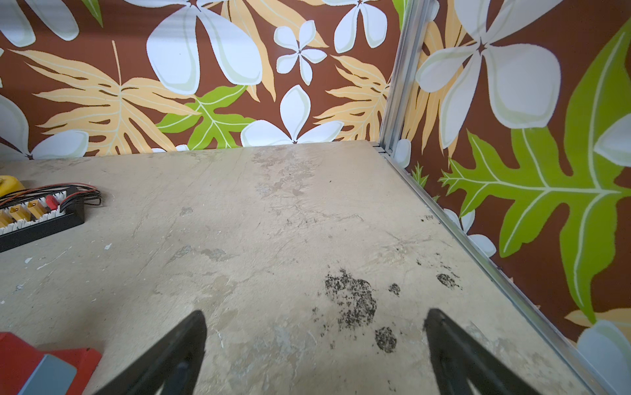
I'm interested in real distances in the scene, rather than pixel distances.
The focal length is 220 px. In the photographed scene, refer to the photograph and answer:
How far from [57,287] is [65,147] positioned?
355mm

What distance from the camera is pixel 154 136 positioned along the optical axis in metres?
0.446

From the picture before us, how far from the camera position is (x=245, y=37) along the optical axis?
384mm

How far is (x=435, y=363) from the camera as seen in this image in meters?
0.084

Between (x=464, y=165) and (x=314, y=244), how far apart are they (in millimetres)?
271

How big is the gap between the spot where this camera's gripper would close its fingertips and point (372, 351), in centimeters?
12.3

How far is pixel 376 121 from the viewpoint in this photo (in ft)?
1.712

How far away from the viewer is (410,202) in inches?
13.22

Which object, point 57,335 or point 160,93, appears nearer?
point 57,335

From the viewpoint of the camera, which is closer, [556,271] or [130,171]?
[556,271]

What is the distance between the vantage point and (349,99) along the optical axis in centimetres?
48.0

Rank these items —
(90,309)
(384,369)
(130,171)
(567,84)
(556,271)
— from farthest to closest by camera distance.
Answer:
(130,171), (556,271), (567,84), (90,309), (384,369)

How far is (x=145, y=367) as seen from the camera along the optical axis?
0.218ft

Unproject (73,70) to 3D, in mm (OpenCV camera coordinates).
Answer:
(-397, -192, 364)

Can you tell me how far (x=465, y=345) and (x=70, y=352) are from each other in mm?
251

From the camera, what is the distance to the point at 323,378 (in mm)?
168

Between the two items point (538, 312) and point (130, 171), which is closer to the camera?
point (538, 312)

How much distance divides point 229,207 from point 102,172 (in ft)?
0.808

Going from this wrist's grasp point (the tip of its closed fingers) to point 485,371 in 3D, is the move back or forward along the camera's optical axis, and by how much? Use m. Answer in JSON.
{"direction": "back", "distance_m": 0.034}

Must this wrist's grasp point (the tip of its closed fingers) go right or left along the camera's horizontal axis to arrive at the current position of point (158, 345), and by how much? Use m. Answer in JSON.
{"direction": "left", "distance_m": 0.051}

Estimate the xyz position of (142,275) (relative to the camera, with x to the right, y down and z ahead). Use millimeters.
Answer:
(-177, 76, 227)

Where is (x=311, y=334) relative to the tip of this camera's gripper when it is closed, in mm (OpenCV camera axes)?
(-2, 61, 96)

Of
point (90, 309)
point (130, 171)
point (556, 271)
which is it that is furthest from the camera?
point (130, 171)

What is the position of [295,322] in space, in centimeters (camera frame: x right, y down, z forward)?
(-1.7, 10.5, 19.8)

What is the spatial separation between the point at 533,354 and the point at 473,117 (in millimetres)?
277

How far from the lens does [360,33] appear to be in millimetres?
416

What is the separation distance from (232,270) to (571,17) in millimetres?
407
